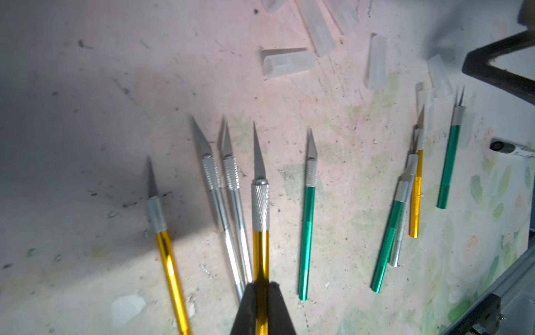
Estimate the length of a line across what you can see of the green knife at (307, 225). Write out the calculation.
Actual span ≈ 12.8 cm
Endpoints: (303, 301), (313, 137)
Span in the image = √((313 − 303)² + (301 − 137)²) = 164 px
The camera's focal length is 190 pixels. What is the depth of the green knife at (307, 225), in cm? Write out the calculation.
Distance from the camera = focal length × actual span ÷ span in the image = 190 × 12.8 ÷ 164 = 14.8 cm
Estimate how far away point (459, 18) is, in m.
0.199
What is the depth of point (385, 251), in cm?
19.5
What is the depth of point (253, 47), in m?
0.124
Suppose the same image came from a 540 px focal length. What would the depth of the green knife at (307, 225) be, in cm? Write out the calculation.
Distance from the camera = focal length × actual span ÷ span in the image = 540 × 12.8 ÷ 164 = 42.1 cm
